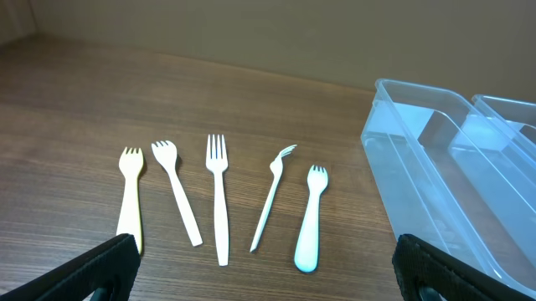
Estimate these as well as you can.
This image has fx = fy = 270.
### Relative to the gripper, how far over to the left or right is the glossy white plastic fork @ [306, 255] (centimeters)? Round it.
right by 4

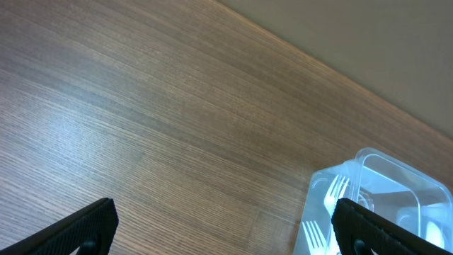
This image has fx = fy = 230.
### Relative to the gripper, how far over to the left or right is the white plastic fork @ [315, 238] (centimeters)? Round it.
right by 12

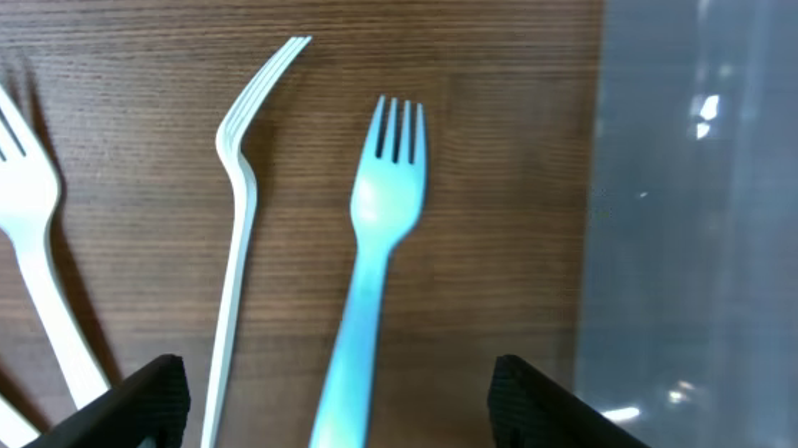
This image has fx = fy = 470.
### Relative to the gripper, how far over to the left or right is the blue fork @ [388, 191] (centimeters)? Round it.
right by 2

